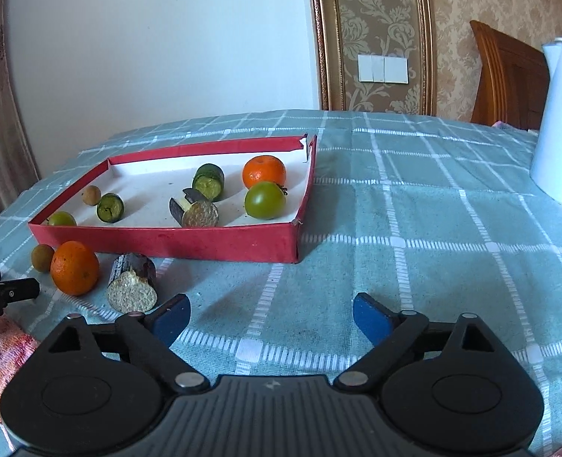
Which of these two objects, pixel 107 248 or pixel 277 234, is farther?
pixel 107 248

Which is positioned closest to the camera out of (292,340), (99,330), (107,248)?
(99,330)

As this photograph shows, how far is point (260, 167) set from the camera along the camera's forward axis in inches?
10.40

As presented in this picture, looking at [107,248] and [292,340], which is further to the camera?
[107,248]

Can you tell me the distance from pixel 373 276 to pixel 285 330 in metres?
0.070

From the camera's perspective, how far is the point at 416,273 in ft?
0.575

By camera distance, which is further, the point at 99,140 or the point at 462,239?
the point at 99,140

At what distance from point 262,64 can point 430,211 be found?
76.8 cm

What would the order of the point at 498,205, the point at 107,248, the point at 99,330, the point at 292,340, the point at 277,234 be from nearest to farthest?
the point at 99,330 → the point at 292,340 → the point at 277,234 → the point at 107,248 → the point at 498,205

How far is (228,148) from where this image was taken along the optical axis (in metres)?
0.341

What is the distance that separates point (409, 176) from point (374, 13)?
0.690 m

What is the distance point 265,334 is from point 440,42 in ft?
3.518

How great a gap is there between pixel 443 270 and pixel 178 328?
0.173 m

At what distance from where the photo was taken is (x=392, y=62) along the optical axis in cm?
71.1

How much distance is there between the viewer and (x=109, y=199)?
0.833ft

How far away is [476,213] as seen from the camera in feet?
0.740

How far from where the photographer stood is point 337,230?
0.223 m

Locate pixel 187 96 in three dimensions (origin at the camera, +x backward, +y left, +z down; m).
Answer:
(-0.818, 0.307, -0.440)

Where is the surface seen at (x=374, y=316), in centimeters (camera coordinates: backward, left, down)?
(-11.1, -4.0, 3.8)

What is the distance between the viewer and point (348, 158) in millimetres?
349

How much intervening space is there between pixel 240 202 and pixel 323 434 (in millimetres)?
246

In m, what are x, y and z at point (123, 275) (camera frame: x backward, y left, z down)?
(-0.151, 0.097, 0.029)

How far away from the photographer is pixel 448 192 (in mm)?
261
